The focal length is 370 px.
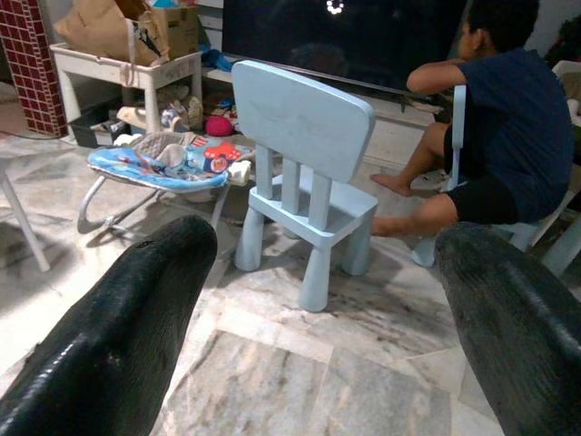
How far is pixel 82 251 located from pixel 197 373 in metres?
0.587

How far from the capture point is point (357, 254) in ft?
3.879

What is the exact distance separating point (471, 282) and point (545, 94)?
120.0 cm

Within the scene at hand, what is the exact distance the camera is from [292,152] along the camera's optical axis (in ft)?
2.791

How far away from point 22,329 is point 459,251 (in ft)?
3.735

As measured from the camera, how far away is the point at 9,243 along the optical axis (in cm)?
114.9

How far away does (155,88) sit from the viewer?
5.169 ft

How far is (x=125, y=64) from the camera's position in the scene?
4.973 ft

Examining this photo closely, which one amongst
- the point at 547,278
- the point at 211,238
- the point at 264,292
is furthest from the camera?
the point at 264,292

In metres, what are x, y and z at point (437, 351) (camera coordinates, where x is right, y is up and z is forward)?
(0.417, -0.388, 1.031)

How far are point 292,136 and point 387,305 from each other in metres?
0.629

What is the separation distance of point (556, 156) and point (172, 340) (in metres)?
1.256

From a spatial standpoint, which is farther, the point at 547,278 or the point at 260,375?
the point at 260,375

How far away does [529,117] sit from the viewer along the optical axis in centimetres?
102.0

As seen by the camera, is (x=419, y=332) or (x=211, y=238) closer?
(x=211, y=238)

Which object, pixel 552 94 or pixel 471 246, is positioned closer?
pixel 471 246

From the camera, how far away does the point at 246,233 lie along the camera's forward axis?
1.118m

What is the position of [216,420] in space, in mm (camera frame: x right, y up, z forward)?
(-163, -461, 815)

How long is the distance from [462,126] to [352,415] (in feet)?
2.772

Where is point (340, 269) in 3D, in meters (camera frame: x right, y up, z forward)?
(0.172, -0.187, 1.234)

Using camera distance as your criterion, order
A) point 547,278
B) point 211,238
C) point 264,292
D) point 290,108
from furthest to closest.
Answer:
1. point 264,292
2. point 290,108
3. point 211,238
4. point 547,278

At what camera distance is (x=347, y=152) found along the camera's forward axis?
2.453ft

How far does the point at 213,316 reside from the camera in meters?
1.020
